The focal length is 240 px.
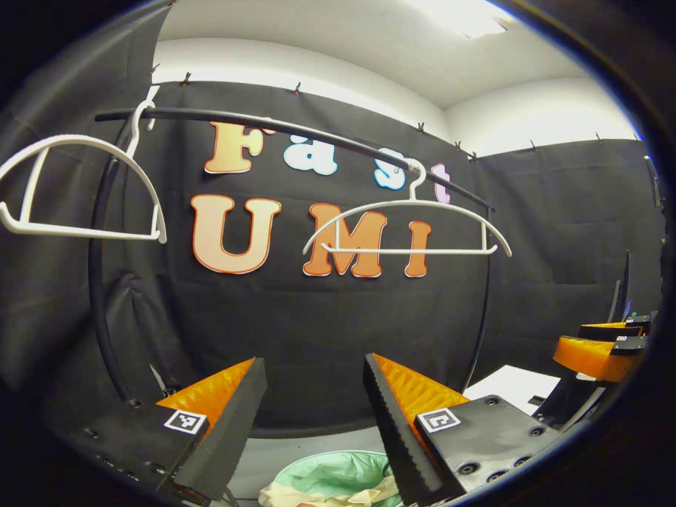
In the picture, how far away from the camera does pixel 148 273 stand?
673 millimetres

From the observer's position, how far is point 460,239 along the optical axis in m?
1.16

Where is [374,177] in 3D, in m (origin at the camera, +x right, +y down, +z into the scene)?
(0.172, -0.393, 1.025)

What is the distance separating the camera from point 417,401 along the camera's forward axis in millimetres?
87

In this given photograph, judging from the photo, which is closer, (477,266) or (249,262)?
(249,262)

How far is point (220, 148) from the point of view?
30.52 inches

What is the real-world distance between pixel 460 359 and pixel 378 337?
0.63m

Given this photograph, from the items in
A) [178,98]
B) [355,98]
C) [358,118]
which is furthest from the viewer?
[355,98]

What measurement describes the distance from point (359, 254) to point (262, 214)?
0.42 metres

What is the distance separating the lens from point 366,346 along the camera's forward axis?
0.94m

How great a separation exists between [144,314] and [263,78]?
5.242 ft

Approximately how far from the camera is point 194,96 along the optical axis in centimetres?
70.4

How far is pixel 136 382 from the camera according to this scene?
1.660 feet

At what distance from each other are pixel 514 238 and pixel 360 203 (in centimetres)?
89.9

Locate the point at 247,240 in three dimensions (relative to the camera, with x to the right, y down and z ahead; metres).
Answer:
(-0.326, -0.055, 0.811)

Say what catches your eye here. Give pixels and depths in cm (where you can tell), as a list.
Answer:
- clothes (329, 497)
- black rail (298, 129): 29.9 cm

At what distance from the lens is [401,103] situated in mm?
1595

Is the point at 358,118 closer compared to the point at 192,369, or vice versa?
the point at 192,369
